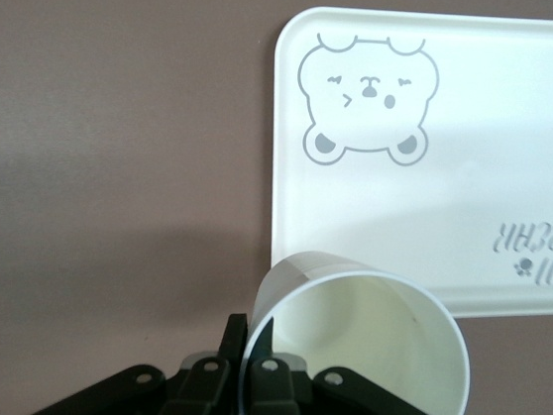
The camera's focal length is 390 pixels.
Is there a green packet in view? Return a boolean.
false
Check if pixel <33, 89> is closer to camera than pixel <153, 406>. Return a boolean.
false
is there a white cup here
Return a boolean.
true
